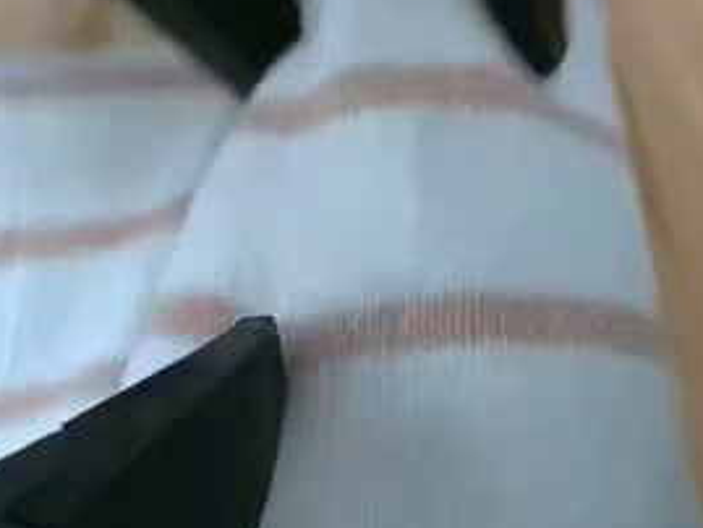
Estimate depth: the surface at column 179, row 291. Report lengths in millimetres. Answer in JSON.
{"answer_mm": 131}
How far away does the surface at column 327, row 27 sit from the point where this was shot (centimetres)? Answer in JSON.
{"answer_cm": 12.5}
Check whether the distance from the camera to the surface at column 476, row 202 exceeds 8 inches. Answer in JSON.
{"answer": false}
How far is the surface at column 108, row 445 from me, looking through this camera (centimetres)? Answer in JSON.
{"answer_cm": 7.7}
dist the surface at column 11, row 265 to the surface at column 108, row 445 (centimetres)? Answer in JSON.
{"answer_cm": 11.2}
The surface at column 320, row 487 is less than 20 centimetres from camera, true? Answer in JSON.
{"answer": true}
